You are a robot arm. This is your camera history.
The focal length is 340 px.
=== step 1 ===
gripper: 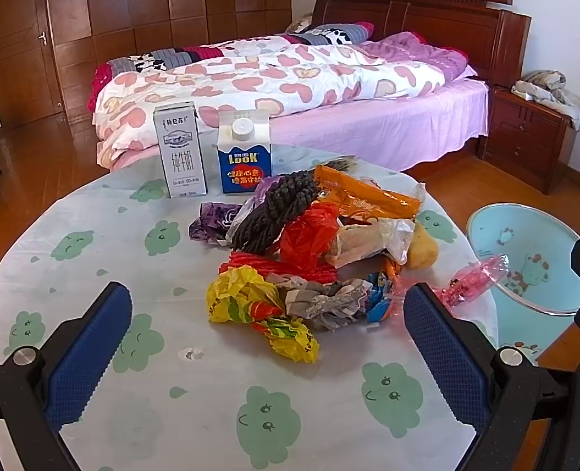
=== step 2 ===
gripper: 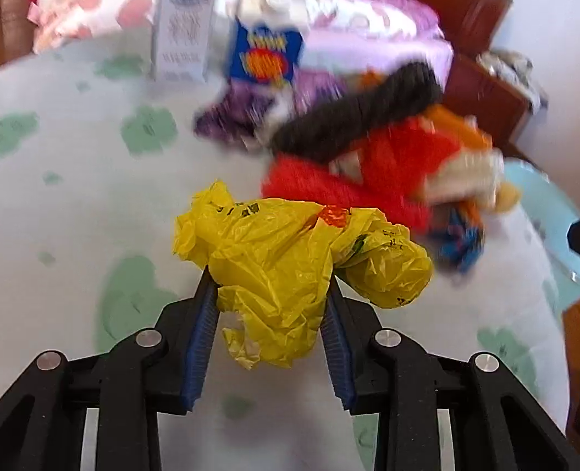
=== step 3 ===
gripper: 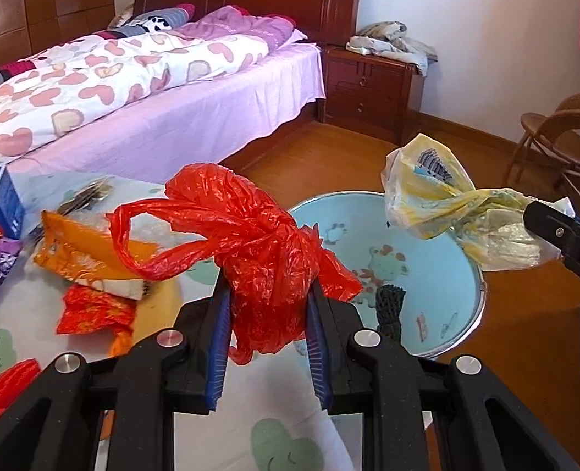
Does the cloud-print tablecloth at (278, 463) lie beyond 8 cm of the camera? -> yes
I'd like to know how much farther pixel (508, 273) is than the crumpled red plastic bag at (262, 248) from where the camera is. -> 97 cm
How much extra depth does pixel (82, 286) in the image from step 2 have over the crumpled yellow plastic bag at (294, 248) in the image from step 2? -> 4 cm
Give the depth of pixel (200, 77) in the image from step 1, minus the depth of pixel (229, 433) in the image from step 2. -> 112 cm
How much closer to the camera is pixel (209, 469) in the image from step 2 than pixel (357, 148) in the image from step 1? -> 113 cm
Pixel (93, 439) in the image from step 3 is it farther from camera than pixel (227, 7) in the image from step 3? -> no
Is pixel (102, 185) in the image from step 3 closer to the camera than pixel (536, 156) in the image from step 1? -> yes
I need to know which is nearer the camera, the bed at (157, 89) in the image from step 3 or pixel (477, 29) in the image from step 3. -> the bed at (157, 89) in the image from step 3
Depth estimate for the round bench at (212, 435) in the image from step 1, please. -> 21 cm
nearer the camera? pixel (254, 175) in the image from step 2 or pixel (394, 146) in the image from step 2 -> pixel (394, 146) in the image from step 2
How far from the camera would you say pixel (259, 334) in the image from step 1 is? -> 28 cm
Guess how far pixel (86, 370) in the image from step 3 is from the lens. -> 6 cm
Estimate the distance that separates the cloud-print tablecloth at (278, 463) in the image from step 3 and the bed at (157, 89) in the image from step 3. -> 118 cm
